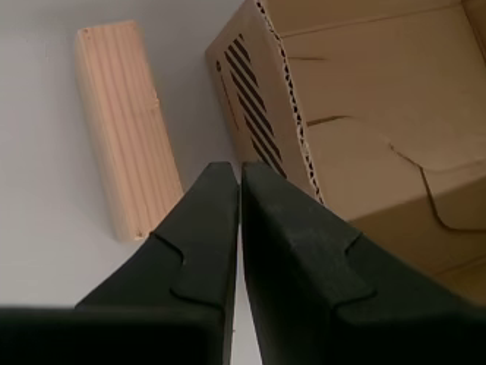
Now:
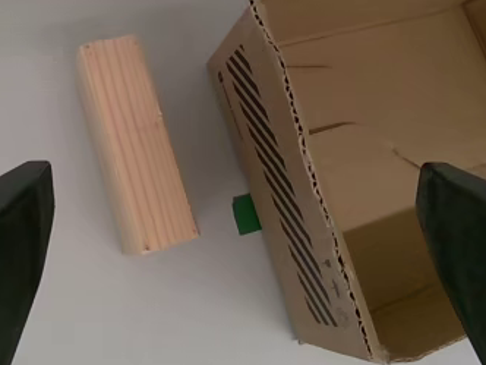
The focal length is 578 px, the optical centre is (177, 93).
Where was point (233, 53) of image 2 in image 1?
[232, 42]
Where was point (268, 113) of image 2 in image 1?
[265, 104]
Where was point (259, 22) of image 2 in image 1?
[261, 10]
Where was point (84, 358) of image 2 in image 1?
hidden
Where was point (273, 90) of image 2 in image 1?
[271, 80]
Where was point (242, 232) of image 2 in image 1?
hidden
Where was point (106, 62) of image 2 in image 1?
[104, 47]
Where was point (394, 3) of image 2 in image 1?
out of view
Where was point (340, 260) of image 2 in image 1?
hidden
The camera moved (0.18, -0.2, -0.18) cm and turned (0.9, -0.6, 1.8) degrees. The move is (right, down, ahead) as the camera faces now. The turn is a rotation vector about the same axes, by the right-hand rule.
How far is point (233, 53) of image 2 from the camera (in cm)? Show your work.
Same point in image 1: (232, 42)
Lens distortion: small
Without the rotation = (232, 42) rotated by (-0.9, 0.6, -1.8) degrees = (237, 49)
Shift in x = 237 - 233 = 4 px, too small to triangulate
Estimated depth ≈ 36.0 cm
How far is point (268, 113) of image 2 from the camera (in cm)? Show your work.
Same point in image 1: (265, 104)
Lens distortion: small
Without the rotation = (265, 104) rotated by (-0.9, 0.6, -1.8) degrees = (272, 110)
Shift in x = 272 - 268 = 4 px, too small to triangulate
Estimated depth ≈ 32.8 cm
